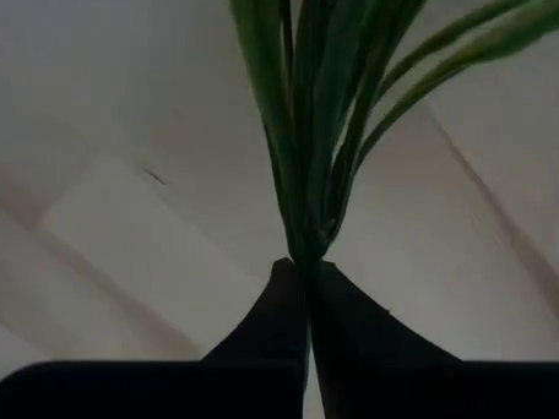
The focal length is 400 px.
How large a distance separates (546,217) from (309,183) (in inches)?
4.20

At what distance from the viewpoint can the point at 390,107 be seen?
13.1 centimetres

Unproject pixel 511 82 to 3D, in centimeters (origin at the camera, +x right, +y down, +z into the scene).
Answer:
(7.7, -4.2, 13.2)

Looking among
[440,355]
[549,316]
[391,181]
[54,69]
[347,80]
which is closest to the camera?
[440,355]

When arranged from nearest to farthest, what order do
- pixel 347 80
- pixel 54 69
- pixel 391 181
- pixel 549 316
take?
pixel 347 80, pixel 54 69, pixel 391 181, pixel 549 316

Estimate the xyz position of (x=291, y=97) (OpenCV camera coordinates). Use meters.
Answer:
(0.003, -0.029, 0.105)

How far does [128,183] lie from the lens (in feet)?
0.459

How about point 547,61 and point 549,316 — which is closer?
point 547,61

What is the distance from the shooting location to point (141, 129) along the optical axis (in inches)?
5.23

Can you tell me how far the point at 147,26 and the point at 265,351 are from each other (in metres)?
0.105

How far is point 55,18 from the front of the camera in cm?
11.8

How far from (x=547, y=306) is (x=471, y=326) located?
0.033 metres

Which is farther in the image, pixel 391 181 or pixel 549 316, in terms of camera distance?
pixel 549 316

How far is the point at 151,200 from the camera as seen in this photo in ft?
0.469

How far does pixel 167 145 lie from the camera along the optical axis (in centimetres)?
13.5

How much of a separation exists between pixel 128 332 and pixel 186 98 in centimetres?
10.1

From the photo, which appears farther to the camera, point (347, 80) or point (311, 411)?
point (311, 411)

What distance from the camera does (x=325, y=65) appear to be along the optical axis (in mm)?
100

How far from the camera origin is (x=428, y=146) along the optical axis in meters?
0.140

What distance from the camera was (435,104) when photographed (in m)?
0.134

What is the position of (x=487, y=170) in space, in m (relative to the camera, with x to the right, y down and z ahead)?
(0.075, -0.014, 0.145)

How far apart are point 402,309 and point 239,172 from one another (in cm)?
9.0
